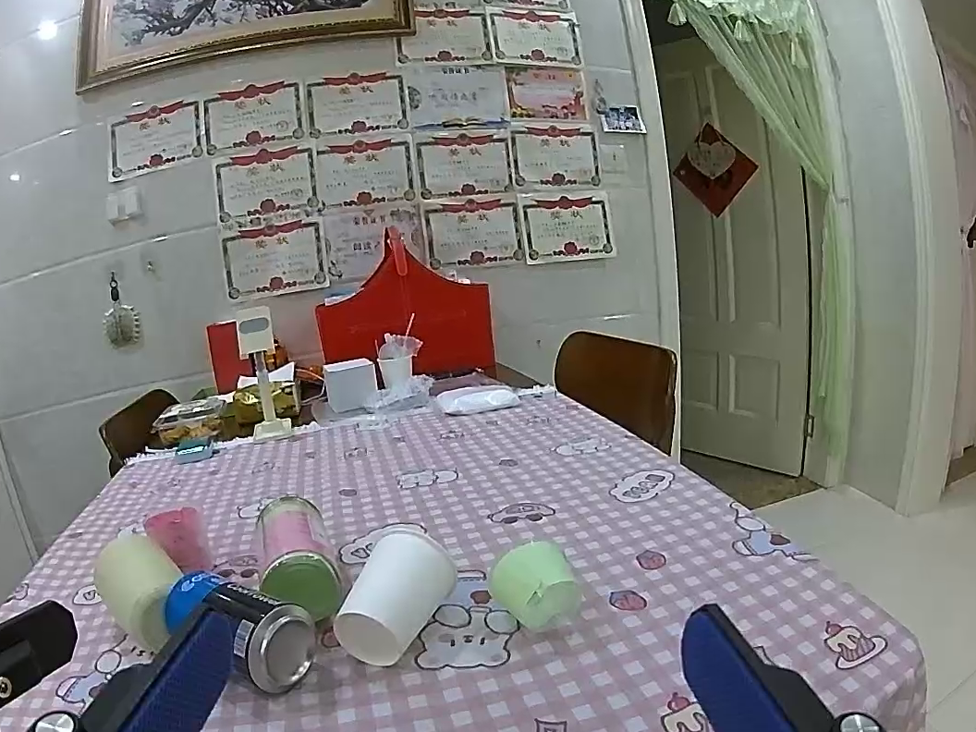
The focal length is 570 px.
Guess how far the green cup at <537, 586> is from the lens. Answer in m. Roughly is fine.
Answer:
0.39 m.
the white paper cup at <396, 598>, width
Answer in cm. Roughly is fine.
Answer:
roughly 6 cm
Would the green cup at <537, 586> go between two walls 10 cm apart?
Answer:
yes
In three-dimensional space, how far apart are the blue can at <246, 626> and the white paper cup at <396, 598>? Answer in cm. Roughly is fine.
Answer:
Straight line: 11 cm.
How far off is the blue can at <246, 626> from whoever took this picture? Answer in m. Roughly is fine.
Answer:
About 0.35 m.
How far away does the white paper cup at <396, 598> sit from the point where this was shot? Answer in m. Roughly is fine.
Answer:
0.39 m.
